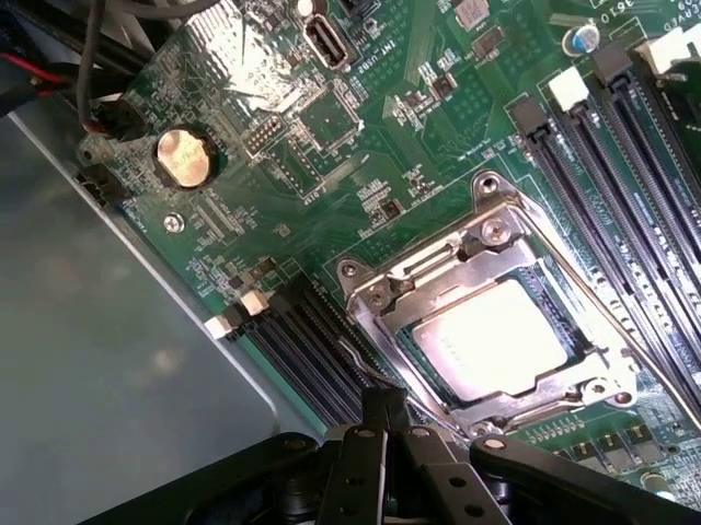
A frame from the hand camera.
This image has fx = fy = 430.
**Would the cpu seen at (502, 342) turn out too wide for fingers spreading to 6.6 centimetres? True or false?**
False.

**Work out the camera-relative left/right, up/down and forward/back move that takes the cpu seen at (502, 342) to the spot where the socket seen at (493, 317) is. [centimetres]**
left 0.4, up 0.9, back 0.3

